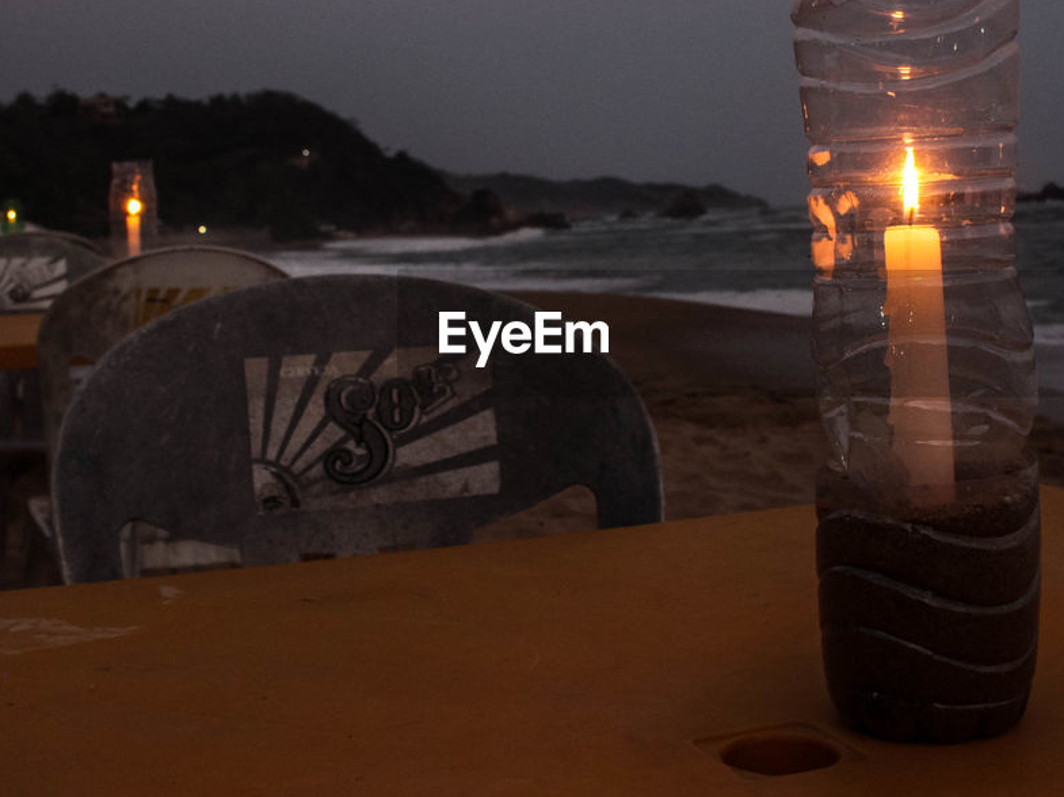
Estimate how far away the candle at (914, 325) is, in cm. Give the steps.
Opposite edges: (905, 148), (928, 503)
Physical size: about 16.3 cm
Apparent size = sqrt((928 - 905)^2 + (503 - 148)^2) = 356 px
Focal length: about 1240 px
Depth = focal length * physical size / apparent size = 1240 * 16.3 / 356 = 56.8 cm
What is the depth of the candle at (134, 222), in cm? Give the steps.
Opposite edges: (134, 195), (134, 255)
Physical size: about 17.3 cm
Apparent size = 255 - 195 = 60 px
Depth = focal length * physical size / apparent size = 1240 * 17.3 / 60 = 357.5 cm
